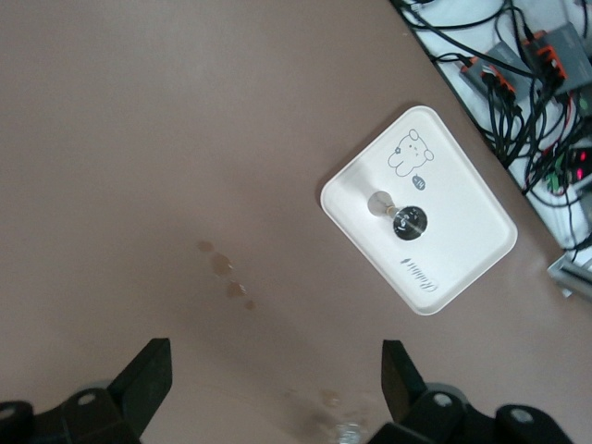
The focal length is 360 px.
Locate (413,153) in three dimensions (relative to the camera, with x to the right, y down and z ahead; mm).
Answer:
(177, -112, 552)

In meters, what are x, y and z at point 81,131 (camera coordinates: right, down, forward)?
(-0.295, -0.128, 0.483)

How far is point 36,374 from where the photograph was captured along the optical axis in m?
0.571

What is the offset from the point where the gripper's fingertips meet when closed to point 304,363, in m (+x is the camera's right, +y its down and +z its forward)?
(0.021, 0.180, 0.469)

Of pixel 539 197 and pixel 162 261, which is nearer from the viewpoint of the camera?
pixel 162 261

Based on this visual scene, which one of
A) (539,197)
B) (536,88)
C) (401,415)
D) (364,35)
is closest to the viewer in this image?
(401,415)

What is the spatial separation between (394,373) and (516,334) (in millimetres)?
685

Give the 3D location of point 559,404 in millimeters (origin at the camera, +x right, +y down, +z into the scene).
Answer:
(543, 373, 743)

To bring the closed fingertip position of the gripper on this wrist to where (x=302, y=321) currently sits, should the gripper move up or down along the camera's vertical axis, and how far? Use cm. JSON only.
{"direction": "down", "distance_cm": 10.0}

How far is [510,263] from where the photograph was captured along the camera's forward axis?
62.9 cm

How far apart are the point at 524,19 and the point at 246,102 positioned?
423mm

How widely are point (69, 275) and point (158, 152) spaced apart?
0.233 meters

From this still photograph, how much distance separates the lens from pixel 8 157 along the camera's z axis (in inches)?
18.88

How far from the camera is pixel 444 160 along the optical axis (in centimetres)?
56.1

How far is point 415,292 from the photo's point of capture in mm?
620

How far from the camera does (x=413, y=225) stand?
0.463 meters

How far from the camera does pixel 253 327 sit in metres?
0.600

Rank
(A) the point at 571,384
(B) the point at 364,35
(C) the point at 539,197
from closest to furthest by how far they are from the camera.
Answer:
(B) the point at 364,35
(C) the point at 539,197
(A) the point at 571,384

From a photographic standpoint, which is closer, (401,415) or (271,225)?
(401,415)

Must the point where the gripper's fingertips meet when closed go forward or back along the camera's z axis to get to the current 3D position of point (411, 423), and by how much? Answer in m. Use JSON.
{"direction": "back", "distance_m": 0.071}

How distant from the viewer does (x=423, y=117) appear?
538mm

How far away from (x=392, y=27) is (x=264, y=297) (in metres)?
0.446

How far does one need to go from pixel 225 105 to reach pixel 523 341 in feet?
2.255

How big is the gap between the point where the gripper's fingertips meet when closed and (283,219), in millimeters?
398

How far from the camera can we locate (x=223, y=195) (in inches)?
20.97

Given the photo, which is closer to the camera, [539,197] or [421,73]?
[421,73]

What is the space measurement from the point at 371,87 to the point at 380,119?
0.158 ft
